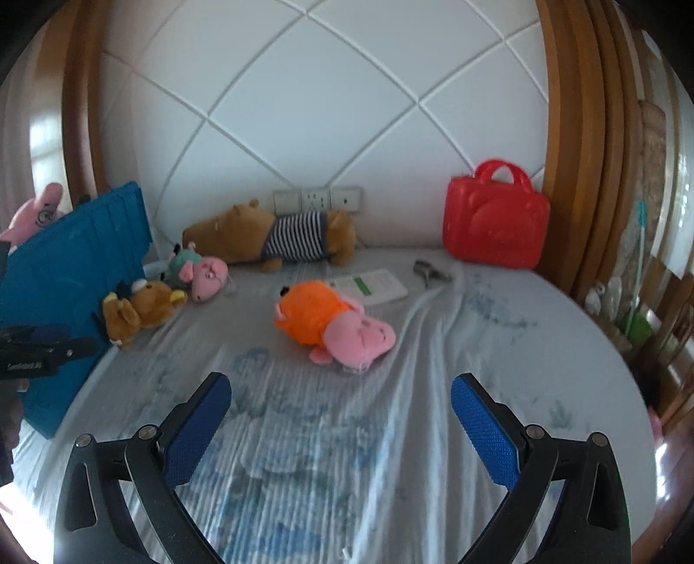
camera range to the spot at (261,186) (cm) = 70.7
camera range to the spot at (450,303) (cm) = 53.6
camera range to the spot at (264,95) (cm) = 55.7
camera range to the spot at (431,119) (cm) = 59.3
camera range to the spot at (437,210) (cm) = 74.1
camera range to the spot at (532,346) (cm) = 41.7
